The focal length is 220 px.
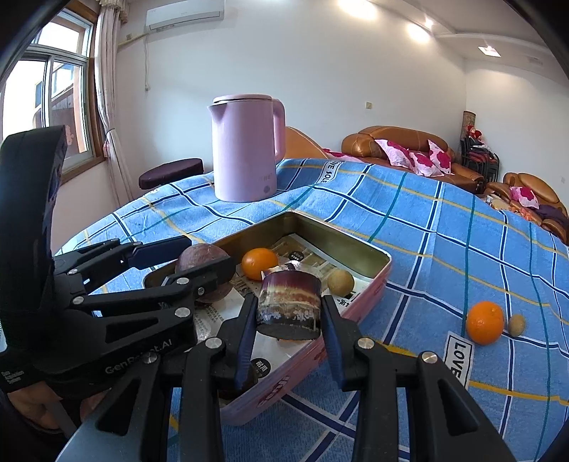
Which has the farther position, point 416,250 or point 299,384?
point 416,250

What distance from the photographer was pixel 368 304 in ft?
0.571

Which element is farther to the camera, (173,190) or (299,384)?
(173,190)

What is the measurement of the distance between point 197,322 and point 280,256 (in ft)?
0.421

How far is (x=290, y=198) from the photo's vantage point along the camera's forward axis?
0.393 m

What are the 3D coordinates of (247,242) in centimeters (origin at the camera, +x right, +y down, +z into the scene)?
(-4.6, -0.3, 25.2)

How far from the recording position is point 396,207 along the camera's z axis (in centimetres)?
35.1

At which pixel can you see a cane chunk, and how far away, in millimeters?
(290,306), 97 millimeters

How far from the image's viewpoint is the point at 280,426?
0.111m

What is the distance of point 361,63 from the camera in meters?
1.827

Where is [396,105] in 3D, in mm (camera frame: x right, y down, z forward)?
(1468, -1875, 2208)

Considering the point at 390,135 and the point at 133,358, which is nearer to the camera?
the point at 133,358

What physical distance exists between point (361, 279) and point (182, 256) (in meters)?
0.178

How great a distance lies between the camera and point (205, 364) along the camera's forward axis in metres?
0.064

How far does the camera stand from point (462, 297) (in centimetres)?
18.8

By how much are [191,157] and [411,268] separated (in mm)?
2246

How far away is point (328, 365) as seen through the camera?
0.151 metres

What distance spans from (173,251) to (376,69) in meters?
3.047
